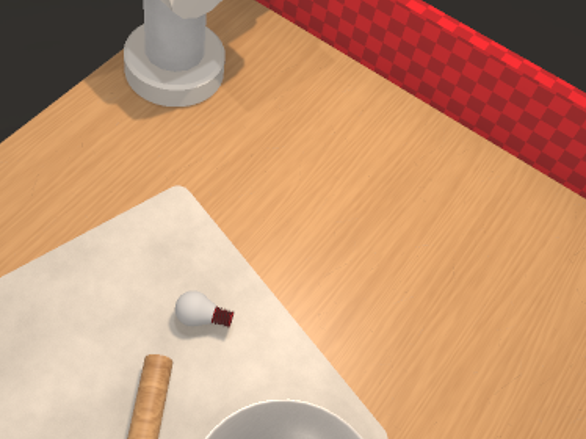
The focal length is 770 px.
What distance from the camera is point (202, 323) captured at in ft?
2.275

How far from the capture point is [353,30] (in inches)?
35.03

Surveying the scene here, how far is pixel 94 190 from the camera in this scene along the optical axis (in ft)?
2.536

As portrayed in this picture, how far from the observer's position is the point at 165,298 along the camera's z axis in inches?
28.30

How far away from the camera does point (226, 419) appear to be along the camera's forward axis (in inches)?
25.29

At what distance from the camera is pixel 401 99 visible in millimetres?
896

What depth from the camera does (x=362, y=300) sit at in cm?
74.6

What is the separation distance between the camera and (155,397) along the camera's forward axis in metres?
0.642
